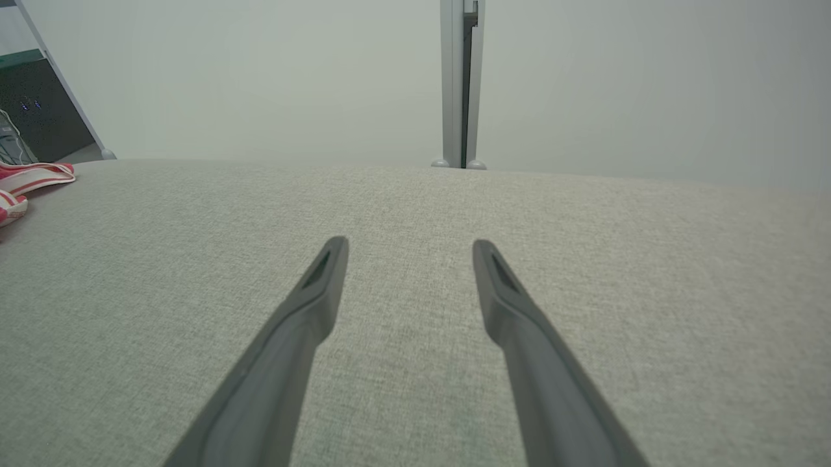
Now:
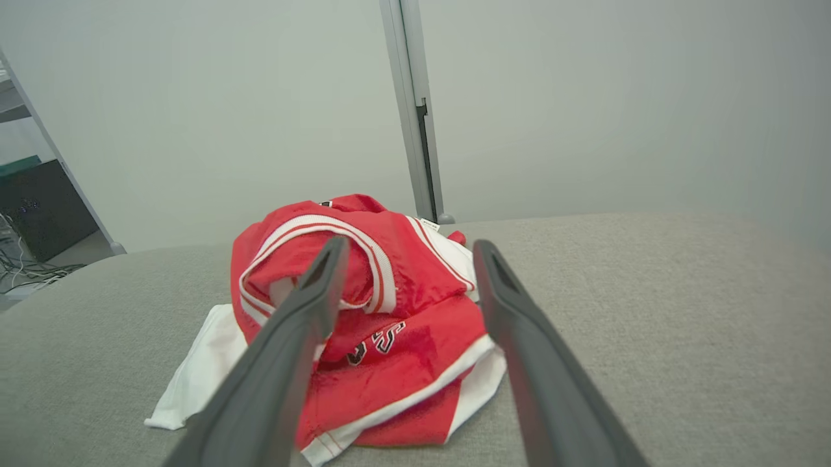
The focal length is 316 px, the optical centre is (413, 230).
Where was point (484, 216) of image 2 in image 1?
[524, 168]
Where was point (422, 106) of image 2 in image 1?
[472, 14]
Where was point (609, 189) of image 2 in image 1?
[688, 155]
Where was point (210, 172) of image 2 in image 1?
[206, 76]
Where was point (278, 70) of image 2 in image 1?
out of view
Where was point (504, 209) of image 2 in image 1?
[550, 163]
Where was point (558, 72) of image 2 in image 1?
out of view
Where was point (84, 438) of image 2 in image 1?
out of view
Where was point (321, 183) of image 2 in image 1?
[333, 104]
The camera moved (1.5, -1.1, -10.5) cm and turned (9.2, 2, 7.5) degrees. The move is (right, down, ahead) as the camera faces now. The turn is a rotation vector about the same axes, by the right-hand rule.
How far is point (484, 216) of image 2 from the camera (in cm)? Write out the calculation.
In image 1: (524, 168)
Lens distortion: small
Corrected for the turn = (524, 168) rotated by (-9.2, -2, -7.5) degrees = (504, 207)
Parallax in x = 504 - 484 = 20 px
Pixels from centre = 504 - 413 = 91 px
Depth = (focal length × move right - pixels from centre × move ahead) / parallax = (316 × 1.5 - 91 × (-10.5)) / 20 = (474 - (-955.5)) / 20 = 1429.5 / 20 = 71.5 cm
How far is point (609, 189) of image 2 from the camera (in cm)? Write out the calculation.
In image 1: (688, 155)
Lens distortion: too large to triangulate
Depth by eye ≈ 63.3 cm
